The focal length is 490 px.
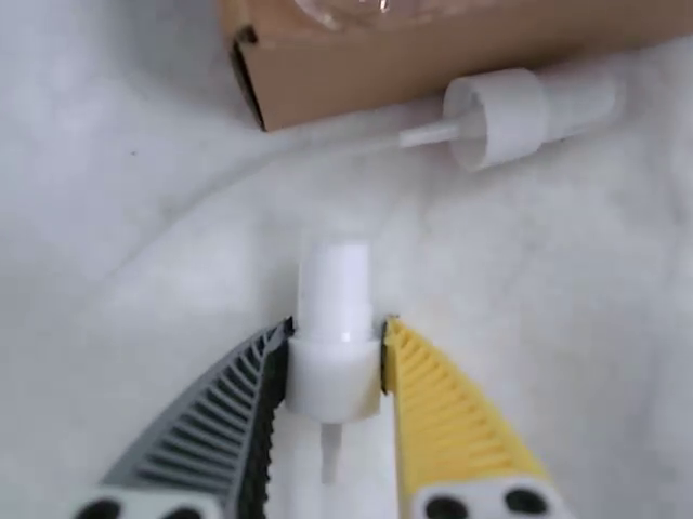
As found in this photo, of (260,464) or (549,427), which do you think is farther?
(549,427)

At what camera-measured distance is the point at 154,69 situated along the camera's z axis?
139 millimetres

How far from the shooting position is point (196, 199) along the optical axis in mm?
136

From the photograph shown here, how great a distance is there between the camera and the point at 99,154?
13.5cm

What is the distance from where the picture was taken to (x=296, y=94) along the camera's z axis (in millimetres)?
114

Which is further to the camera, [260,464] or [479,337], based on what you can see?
[479,337]

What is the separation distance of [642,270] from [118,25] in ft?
0.546

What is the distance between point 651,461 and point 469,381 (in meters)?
0.075

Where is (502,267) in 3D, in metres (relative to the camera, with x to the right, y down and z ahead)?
(0.045, 0.002, 0.142)

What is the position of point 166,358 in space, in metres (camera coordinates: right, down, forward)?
(-0.048, 0.026, 0.130)

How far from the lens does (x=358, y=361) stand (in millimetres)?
116

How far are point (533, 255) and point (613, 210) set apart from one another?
27 millimetres

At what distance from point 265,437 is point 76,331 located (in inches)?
2.60

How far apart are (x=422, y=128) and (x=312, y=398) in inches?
3.12

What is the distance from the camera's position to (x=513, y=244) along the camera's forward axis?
14.3cm

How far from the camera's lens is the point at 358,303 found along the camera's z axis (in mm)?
119

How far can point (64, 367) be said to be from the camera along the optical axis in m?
0.129

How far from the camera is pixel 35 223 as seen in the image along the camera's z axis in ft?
0.432

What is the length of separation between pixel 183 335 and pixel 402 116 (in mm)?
88

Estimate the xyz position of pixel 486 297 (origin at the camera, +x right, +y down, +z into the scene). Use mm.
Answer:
(40, 11, 141)
